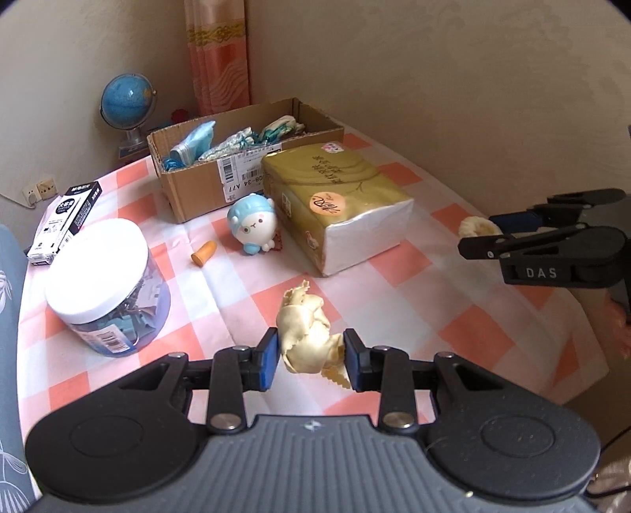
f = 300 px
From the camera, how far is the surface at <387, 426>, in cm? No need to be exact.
6
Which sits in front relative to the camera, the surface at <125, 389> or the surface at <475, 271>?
surface at <125, 389>
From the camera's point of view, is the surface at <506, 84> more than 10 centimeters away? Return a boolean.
True
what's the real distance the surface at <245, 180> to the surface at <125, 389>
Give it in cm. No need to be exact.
28
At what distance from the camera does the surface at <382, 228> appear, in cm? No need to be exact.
25
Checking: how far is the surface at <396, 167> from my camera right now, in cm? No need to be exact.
40
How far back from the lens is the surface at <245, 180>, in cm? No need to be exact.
31
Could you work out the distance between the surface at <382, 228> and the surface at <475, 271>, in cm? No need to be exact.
11
